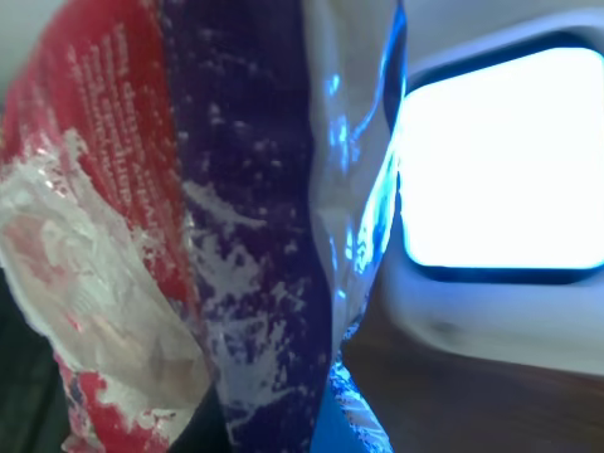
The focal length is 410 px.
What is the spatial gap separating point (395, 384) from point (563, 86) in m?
0.159

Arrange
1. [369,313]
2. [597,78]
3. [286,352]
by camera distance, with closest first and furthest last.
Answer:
1. [286,352]
2. [597,78]
3. [369,313]

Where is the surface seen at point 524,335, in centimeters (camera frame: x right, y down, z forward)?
(8.0, 3.9, 15.4)

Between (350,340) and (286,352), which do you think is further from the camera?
(350,340)

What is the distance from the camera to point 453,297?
161mm

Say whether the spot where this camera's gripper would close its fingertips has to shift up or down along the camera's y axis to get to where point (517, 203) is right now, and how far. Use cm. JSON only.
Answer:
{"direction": "up", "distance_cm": 4.3}

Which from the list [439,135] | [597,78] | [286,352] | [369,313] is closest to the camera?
[286,352]

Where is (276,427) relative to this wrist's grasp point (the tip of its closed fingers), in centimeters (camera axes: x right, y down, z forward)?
(0.5, -0.4, -3.3)

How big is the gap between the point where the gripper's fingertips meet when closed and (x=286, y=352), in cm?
3.7

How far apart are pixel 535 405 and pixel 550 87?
13.3cm

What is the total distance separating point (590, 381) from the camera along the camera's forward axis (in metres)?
0.179

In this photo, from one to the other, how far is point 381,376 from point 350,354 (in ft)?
0.076

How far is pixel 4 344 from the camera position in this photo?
365 millimetres

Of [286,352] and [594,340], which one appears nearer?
[286,352]

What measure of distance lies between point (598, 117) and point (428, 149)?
0.054 meters

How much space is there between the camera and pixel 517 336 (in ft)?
0.518

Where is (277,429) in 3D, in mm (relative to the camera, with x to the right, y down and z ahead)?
(-4, 31, 62)

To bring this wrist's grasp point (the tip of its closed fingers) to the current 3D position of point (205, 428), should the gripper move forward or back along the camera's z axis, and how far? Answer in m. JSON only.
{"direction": "back", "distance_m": 0.037}

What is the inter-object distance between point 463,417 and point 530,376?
1.41 inches

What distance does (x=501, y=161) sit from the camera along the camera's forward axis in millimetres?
153

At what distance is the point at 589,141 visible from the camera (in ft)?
0.456

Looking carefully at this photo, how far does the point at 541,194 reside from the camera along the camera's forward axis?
146 mm

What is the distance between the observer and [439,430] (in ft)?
0.671

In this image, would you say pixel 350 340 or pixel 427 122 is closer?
pixel 427 122

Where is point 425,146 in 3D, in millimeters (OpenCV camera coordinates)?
(50, -32, 170)

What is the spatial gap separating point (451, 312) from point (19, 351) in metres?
0.406

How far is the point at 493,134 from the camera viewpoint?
155mm
